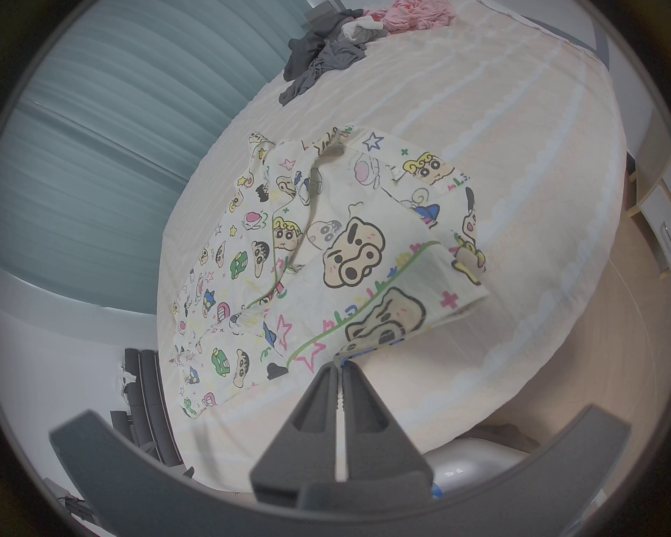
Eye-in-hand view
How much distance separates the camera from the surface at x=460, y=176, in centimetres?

around 13 cm

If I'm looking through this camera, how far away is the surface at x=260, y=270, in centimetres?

around 23 cm

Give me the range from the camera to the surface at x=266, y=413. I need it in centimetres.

around 17 cm

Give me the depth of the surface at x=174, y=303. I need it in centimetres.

around 40 cm

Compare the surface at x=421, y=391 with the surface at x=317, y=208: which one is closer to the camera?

the surface at x=421, y=391

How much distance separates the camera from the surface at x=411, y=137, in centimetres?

around 17 cm

